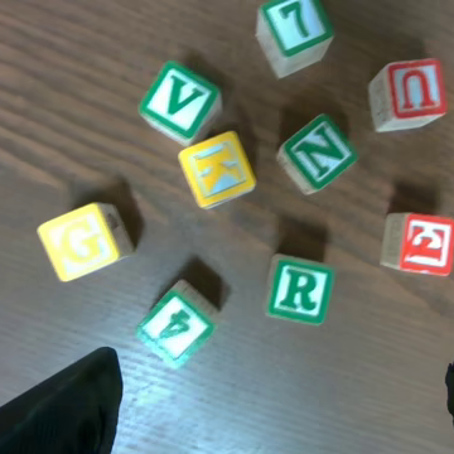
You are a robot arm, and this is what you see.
Which way does the red-lettered cube near (420,237) travel if it's shoved outward, away from the photo's middle, left or right?

right

Sliding the camera sideways to get the plain-looking yellow block near (83,237) out of the shot quickest, which way should it move, right or left?

right

If the arm carries something sideways from the plain-looking yellow block near (83,237) to the red-lettered cube near (420,237), which direction does it move across the picture, left or right?

right

